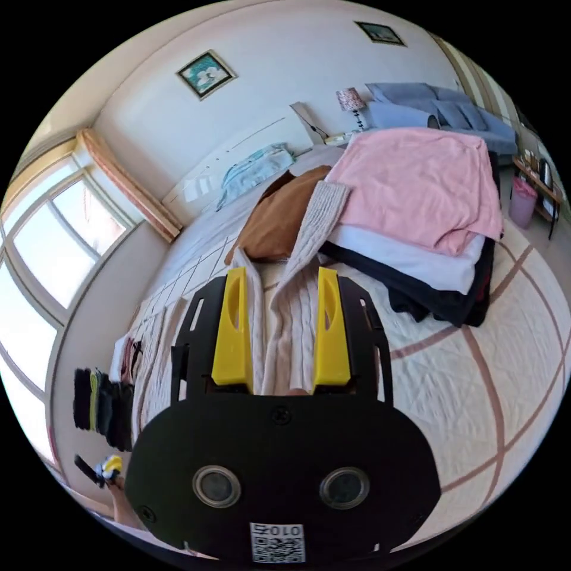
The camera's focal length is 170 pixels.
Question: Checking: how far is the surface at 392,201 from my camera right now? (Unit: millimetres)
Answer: It's about 161 mm away.

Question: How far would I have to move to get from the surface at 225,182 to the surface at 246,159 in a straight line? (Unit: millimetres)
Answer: I get 288 mm.

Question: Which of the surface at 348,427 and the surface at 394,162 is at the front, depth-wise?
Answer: Going with the surface at 348,427.

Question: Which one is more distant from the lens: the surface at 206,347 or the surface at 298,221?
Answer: The surface at 298,221 lies farther out.

